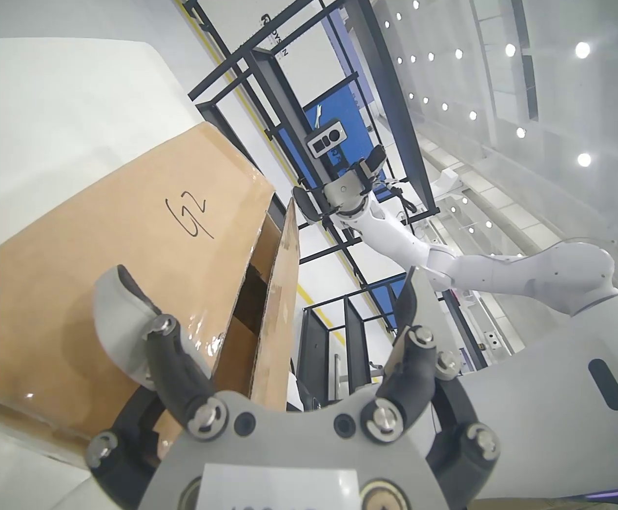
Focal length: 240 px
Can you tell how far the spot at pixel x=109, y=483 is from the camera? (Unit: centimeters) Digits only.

5.1

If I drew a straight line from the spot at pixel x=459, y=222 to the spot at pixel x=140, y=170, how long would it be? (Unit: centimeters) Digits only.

643.6

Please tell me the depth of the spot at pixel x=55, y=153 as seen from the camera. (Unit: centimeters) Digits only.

24.3

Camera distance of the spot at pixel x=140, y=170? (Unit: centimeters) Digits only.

16.7

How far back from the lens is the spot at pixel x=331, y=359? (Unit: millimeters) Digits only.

2001

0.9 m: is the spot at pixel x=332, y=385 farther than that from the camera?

yep

